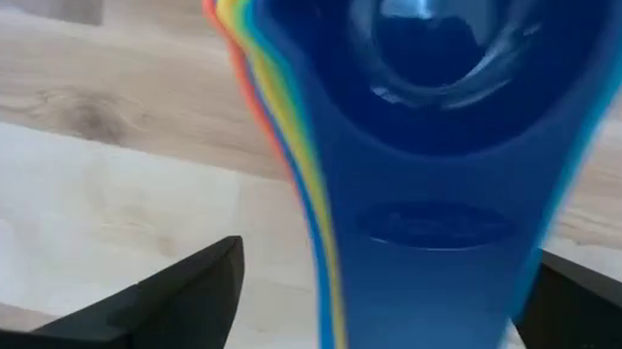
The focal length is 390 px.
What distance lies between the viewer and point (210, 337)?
8.5 centimetres

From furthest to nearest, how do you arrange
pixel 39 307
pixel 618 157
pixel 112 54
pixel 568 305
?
pixel 39 307, pixel 112 54, pixel 618 157, pixel 568 305

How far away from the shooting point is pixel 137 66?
0.150 m

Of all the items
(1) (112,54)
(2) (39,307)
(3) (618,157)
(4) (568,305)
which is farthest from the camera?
(2) (39,307)

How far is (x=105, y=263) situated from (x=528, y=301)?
0.164m

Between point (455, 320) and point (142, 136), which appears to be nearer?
point (455, 320)

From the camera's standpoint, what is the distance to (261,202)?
0.153 m

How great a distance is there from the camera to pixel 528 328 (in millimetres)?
86

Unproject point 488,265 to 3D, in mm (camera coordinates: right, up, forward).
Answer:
(37, -19, 77)

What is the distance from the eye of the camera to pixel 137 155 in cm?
15.8

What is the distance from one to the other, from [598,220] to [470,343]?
84 mm

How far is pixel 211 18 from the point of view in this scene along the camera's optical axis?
14.2 centimetres

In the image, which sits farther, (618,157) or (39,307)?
(39,307)

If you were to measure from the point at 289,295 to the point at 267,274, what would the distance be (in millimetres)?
13

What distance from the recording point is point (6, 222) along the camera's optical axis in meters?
0.175

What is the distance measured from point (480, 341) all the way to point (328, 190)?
0.158 ft

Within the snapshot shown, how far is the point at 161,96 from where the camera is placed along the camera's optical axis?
0.151m

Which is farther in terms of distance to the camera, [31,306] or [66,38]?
[31,306]

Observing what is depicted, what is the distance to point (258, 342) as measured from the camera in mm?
167

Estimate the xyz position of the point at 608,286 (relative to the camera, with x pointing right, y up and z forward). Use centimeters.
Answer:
(5.7, -2.1, 7.0)

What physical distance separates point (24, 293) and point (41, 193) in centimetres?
5.1

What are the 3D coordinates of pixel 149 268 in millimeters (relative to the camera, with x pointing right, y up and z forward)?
(-68, -40, 168)
